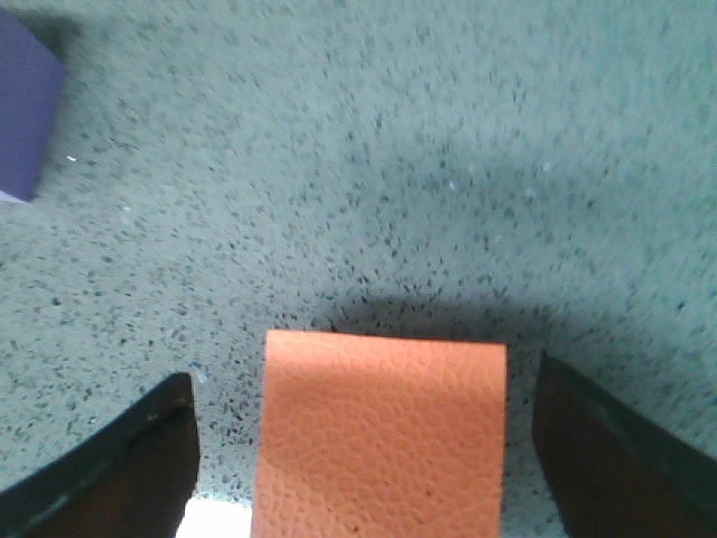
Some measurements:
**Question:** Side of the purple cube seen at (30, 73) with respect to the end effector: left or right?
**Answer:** Left

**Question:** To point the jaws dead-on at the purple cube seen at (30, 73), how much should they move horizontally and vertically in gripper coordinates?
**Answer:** Left by 124 mm / up by 62 mm

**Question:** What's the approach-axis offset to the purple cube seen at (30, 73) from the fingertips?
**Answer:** Roughly 117 mm

